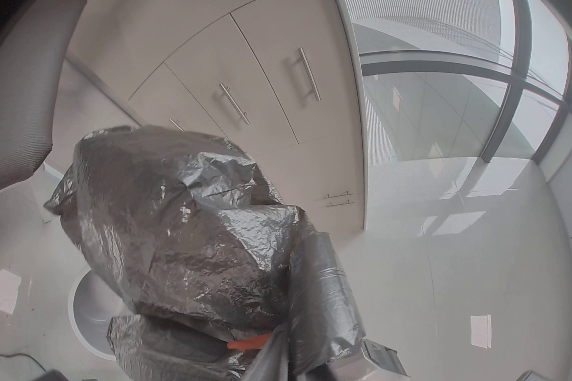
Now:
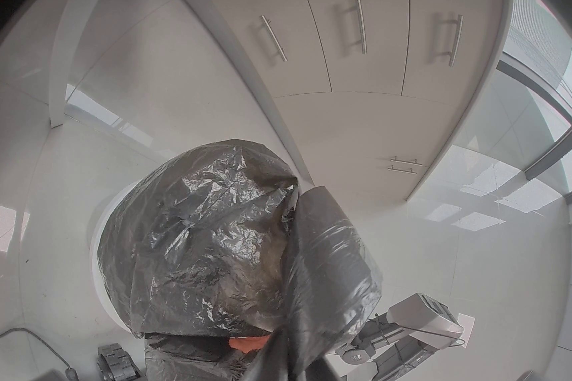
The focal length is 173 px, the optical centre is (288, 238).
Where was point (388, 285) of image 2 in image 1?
[365, 316]
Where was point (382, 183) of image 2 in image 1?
[333, 219]
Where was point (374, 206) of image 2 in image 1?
[334, 242]
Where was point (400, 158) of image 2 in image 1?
[333, 194]
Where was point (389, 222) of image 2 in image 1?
[352, 254]
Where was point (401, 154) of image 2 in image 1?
[332, 190]
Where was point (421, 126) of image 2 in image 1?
[333, 161]
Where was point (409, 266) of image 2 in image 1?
[382, 292]
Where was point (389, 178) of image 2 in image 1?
[336, 213]
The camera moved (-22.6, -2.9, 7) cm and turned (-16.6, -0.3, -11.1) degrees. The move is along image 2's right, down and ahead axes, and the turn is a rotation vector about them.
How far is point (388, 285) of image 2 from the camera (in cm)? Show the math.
Match in image 1: (365, 316)
Lens distortion: too large to triangulate
Estimated depth ≈ 96.3 cm
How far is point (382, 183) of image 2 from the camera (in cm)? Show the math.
Match in image 1: (333, 219)
Lens distortion: too large to triangulate
Estimated depth ≈ 92.2 cm
